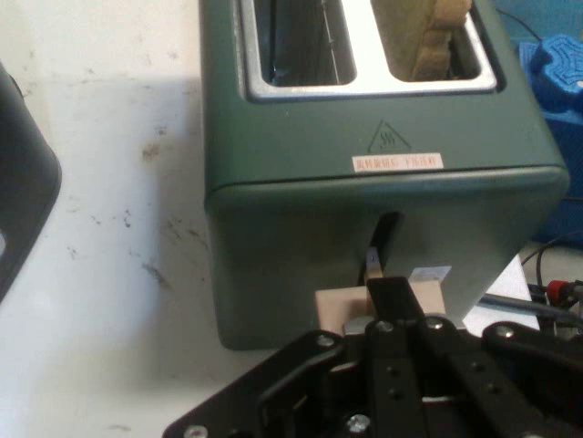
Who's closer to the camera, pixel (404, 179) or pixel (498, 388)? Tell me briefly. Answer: Going with pixel (498, 388).
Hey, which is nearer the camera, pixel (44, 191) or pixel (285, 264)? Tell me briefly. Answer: Pixel (285, 264), by the look of it.
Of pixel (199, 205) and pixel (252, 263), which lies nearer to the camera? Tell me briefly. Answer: pixel (252, 263)
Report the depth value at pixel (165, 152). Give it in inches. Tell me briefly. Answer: About 14.6 inches from the camera.
